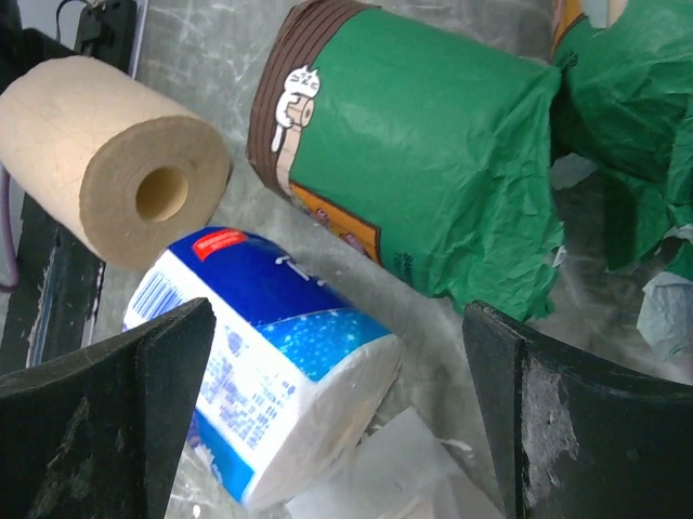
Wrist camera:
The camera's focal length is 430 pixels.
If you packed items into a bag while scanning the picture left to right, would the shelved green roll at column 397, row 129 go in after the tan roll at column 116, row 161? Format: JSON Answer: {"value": "yes"}
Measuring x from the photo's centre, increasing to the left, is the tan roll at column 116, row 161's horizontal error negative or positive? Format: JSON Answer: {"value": "positive"}
